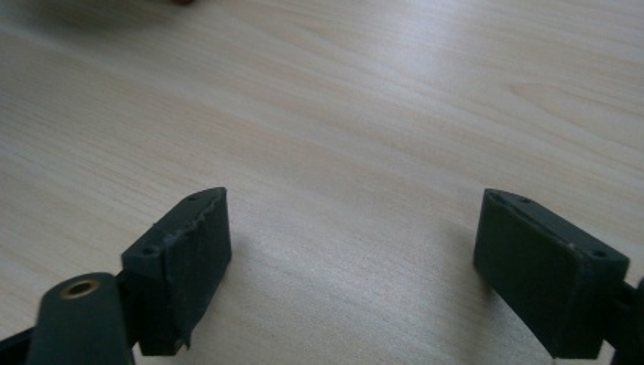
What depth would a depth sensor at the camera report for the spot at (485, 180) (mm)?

Around 117 mm.

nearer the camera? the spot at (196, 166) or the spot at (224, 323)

The spot at (224, 323).

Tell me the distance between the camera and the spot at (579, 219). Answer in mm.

Around 111 mm.

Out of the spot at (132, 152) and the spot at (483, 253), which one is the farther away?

The spot at (132, 152).

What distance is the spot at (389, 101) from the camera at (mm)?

Around 134 mm.

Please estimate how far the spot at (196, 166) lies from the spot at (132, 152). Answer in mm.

Around 25 mm.

